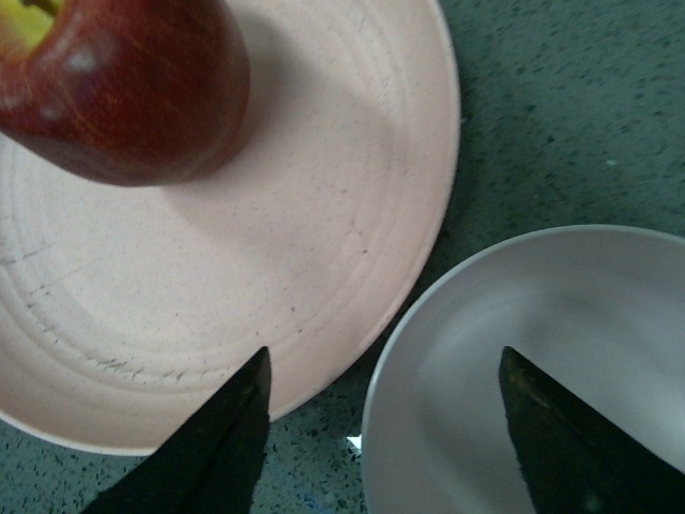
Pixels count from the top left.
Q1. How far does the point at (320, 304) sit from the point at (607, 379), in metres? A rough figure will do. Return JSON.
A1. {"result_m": 0.10}

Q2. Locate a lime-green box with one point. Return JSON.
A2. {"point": null}

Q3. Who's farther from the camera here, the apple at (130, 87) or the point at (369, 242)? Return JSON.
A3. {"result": "point at (369, 242)"}

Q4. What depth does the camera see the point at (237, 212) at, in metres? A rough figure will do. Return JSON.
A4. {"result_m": 0.17}

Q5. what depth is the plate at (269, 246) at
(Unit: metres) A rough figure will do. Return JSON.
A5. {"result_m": 0.17}

